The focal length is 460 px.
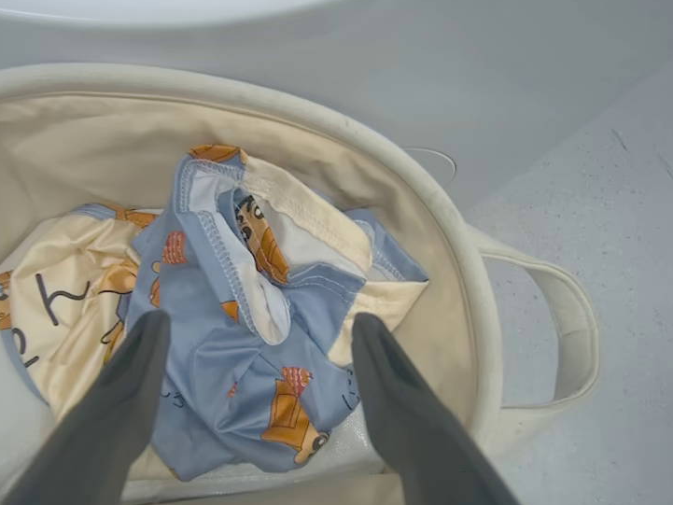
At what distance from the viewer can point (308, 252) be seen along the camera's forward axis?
9.83 inches

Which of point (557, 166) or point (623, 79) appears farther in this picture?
point (557, 166)

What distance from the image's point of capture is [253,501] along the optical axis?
9.62 inches

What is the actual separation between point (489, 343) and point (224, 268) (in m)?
0.135

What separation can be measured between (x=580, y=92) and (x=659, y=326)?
36.8cm

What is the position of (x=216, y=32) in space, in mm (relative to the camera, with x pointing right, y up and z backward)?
(-56, 103, -212)

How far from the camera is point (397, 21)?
220 millimetres

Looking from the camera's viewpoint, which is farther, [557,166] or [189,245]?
[557,166]

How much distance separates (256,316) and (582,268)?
1.412 ft

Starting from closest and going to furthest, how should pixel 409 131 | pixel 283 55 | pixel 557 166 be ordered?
1. pixel 283 55
2. pixel 409 131
3. pixel 557 166

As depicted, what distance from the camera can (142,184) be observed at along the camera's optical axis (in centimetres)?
27.1

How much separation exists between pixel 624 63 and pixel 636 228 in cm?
36.8

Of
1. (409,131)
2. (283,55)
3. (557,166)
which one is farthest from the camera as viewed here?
(557,166)

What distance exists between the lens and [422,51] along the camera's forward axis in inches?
9.48

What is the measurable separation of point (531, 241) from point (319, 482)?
1.238 feet

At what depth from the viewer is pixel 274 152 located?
0.851 feet

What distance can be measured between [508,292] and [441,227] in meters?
0.281

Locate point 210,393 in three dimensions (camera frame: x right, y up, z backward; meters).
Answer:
(-0.072, -0.081, -0.252)

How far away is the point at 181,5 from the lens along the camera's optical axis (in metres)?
0.205

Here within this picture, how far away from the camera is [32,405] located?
23.4 cm

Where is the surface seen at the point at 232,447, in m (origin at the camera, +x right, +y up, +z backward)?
(-0.059, -0.111, -0.250)

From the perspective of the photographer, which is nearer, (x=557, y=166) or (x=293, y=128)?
(x=293, y=128)

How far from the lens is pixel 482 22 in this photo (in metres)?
0.228
